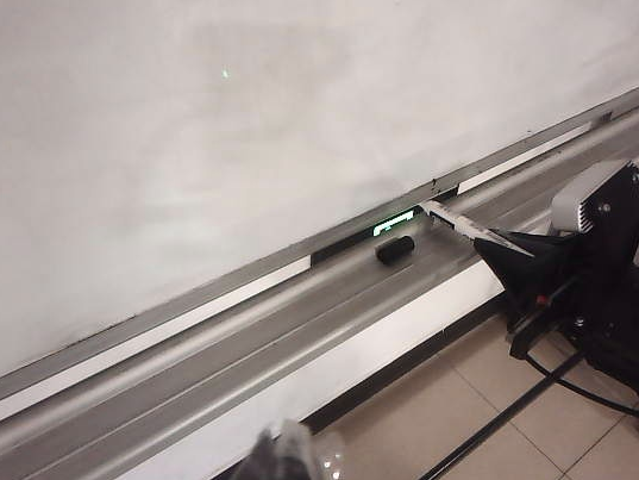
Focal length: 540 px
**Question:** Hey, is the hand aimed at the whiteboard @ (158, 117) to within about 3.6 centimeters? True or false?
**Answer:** false

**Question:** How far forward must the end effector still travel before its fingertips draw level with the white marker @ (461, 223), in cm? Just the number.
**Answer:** 36

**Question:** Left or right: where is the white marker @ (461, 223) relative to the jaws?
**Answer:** right

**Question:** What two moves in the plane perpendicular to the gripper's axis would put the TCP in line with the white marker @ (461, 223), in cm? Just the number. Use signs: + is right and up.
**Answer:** 12, -14

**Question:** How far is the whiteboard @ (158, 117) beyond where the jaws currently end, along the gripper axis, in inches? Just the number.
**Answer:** 8

